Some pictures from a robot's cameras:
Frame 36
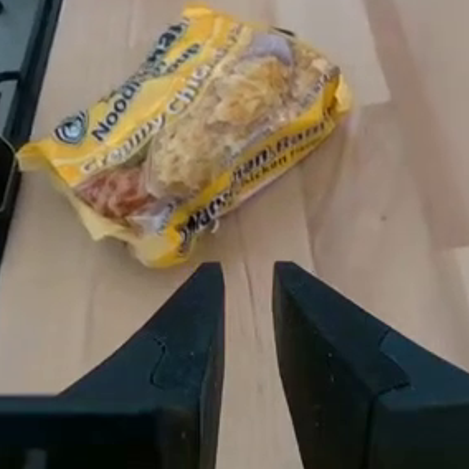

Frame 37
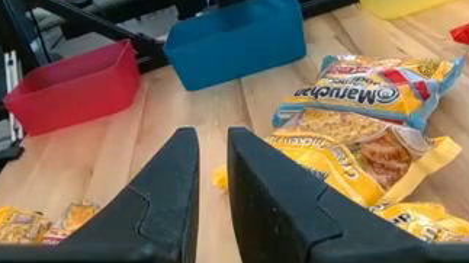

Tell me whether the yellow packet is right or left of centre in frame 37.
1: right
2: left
1: right
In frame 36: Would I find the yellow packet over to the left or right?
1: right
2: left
2: left
